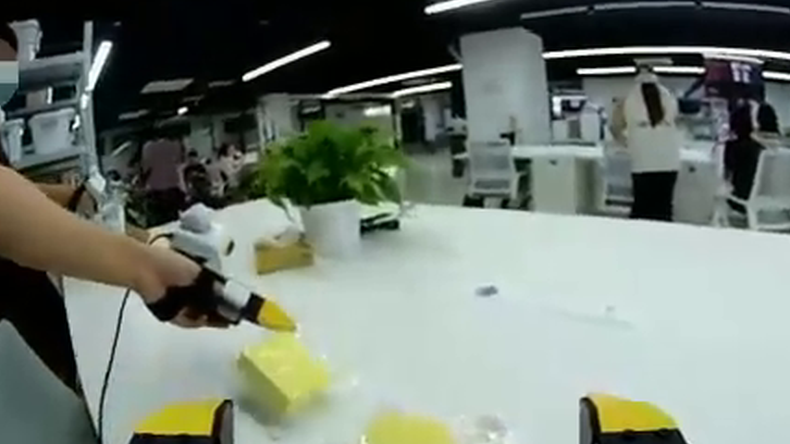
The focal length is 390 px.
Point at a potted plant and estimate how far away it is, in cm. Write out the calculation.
Location: (333, 169)
Endpoints: (300, 209), (376, 133)
Apparent size = √((376 − 300)² + (209 − 133)²) = 107 px
Physical size ≈ 25.1 cm
Distance = focal length × physical size / apparent size = 390 × 25.1 / 107 = 91.5 cm
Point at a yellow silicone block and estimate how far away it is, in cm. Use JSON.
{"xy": [283, 376], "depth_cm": 37.7}
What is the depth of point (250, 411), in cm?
38.1
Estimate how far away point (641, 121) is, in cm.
217.2
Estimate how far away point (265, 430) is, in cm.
35.2
